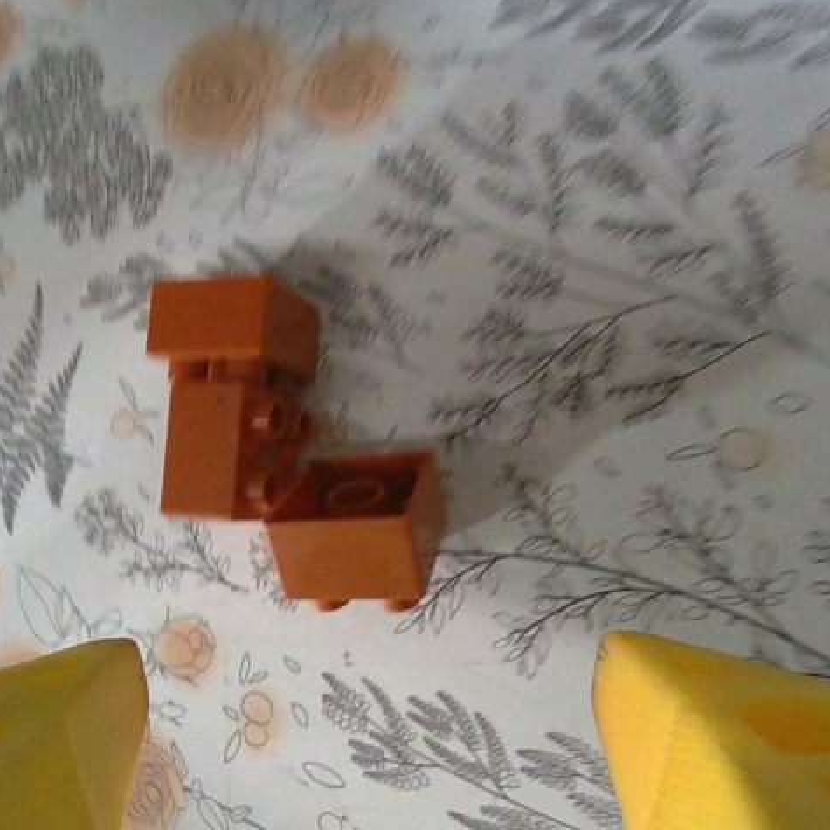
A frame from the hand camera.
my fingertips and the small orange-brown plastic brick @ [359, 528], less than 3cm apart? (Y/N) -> N.
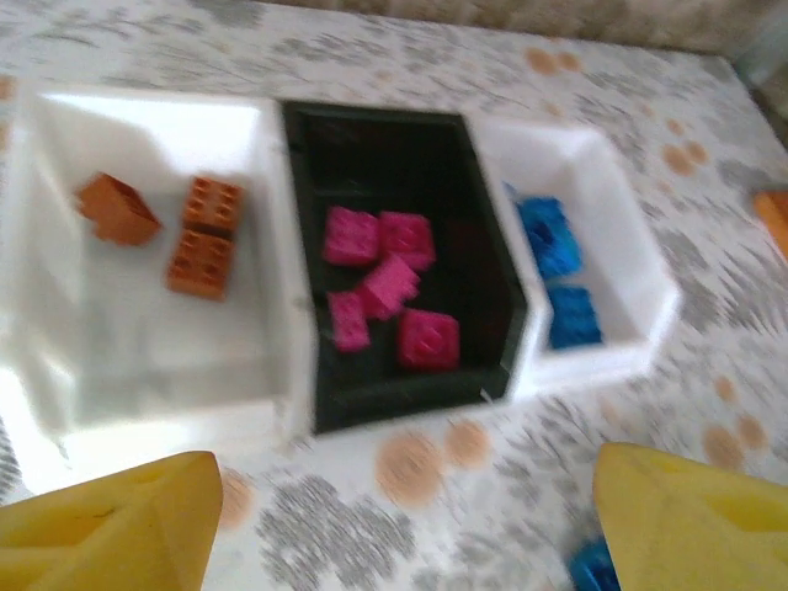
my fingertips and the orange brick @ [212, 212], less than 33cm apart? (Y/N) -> Y.
